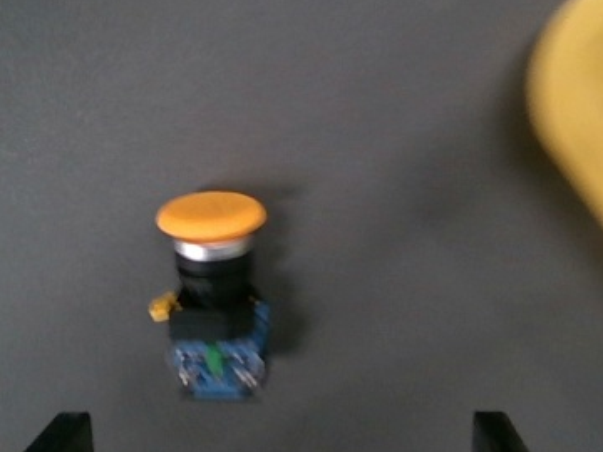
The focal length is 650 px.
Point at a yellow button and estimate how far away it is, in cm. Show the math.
Location: (213, 216)
Endpoints: (156, 216), (265, 216)
Size in the image = 265 − 156 = 109 px
Physical size ≈ 3.8 cm
Distance from the camera = focal length × physical size ÷ size in the image = 650 × 3.8 ÷ 109 = 22.7 cm
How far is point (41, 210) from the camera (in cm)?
26.1
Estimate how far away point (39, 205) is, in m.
0.261
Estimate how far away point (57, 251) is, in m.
0.266
